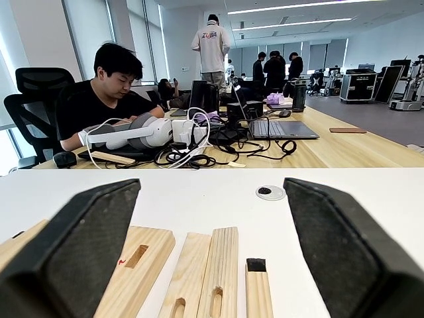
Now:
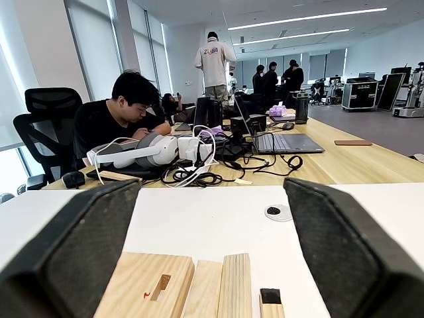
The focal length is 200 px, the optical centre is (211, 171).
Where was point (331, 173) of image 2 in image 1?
[324, 158]
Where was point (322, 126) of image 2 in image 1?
[318, 114]
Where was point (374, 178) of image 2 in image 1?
[366, 163]
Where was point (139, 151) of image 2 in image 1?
[131, 132]
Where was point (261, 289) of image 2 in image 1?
[247, 259]
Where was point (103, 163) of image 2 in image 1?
[95, 143]
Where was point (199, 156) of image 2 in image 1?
[193, 138]
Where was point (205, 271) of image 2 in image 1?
[193, 242]
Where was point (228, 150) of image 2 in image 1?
[224, 134]
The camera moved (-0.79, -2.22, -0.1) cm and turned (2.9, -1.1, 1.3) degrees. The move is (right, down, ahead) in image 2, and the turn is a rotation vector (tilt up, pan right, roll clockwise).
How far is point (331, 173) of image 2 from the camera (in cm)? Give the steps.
Same point in image 1: (324, 158)
Lens distortion: small
Corrected for the turn = (324, 158) rotated by (-2.9, 1.1, -1.3) degrees = (329, 165)
Parallax in y = 165 - 173 = -8 px, too small to triangulate
Estimated depth ~ 58.3 cm
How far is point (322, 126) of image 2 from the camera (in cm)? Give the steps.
Same point in image 1: (318, 114)
Lens distortion: small
Corrected for the turn = (318, 114) rotated by (-2.9, 1.1, -1.3) degrees = (320, 122)
Parallax in y = 122 - 126 = -4 px, too small to triangulate
Estimated depth ~ 123.7 cm
